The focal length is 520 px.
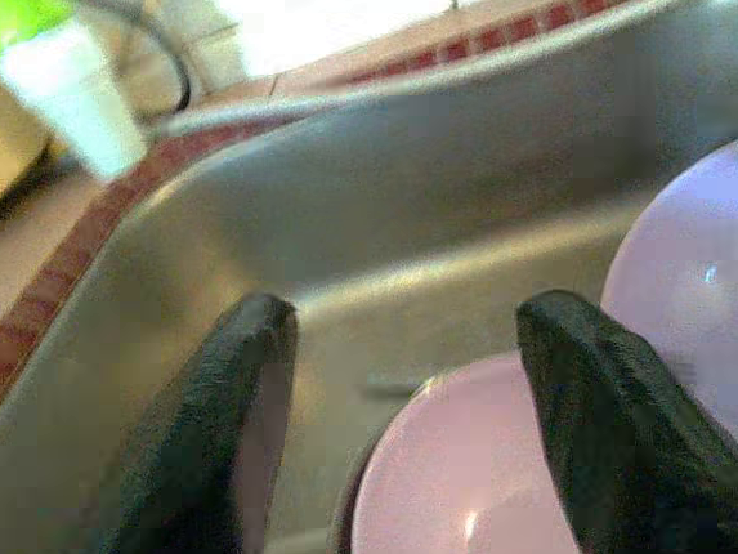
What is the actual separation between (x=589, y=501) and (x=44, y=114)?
13.39 inches

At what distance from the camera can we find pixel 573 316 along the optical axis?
8.4cm

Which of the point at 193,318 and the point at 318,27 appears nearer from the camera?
the point at 193,318

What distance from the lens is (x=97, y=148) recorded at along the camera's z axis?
0.315 meters

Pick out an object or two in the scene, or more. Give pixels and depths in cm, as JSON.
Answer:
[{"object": "lavender plate", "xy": [470, 486], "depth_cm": 23.7}]

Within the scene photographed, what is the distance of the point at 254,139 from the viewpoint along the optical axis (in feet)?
1.074

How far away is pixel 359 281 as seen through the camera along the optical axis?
378mm

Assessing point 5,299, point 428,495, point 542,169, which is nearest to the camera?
point 428,495

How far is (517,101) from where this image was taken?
0.304 metres

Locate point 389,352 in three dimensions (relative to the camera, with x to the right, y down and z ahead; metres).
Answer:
(0.014, 0.052, 0.353)

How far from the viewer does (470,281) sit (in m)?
0.369

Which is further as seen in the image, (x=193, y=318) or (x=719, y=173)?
(x=193, y=318)

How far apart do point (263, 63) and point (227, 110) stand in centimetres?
7.6

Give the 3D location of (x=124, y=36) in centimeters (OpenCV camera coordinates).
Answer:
(-17.2, -16.9, 36.0)

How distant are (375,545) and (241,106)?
0.262m

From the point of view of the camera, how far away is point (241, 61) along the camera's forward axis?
38.3cm

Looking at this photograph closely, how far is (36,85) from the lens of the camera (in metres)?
0.285

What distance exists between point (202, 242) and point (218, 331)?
0.269 m
